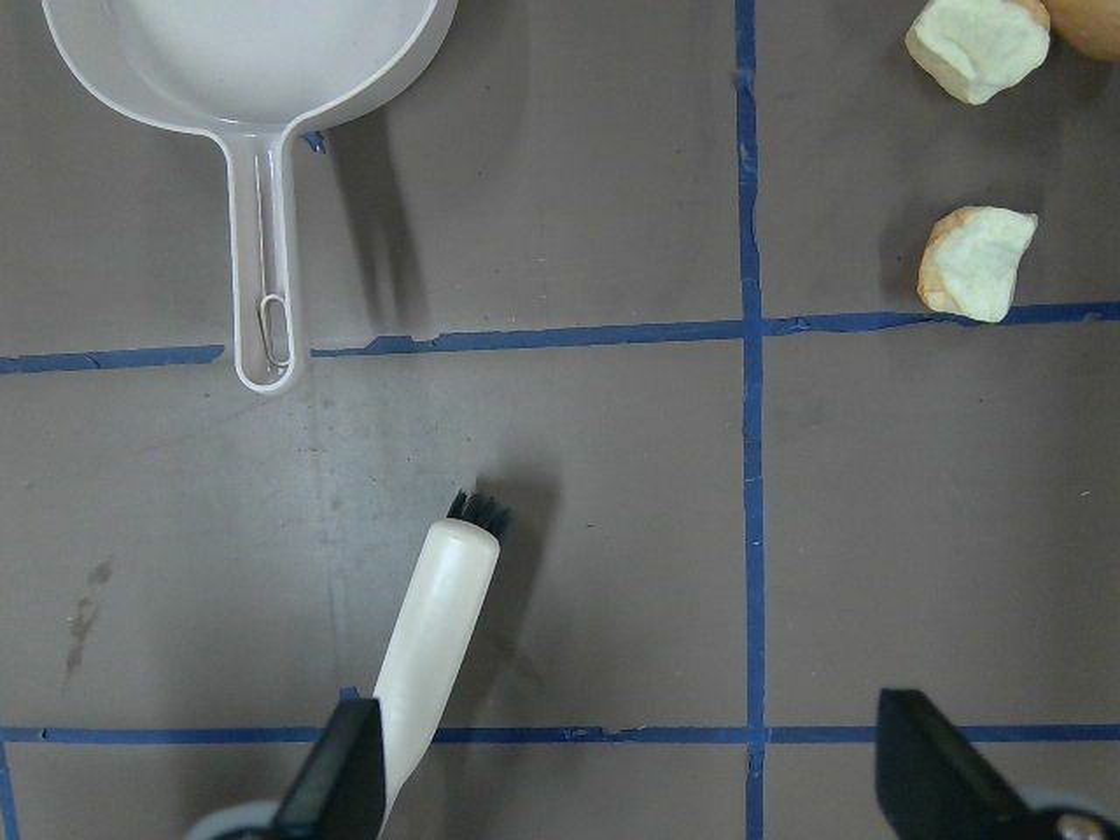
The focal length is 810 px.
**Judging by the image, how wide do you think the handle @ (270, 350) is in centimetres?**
3 centimeters.

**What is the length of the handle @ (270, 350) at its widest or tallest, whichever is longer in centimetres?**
13 centimeters.

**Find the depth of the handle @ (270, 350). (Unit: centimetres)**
39 centimeters.

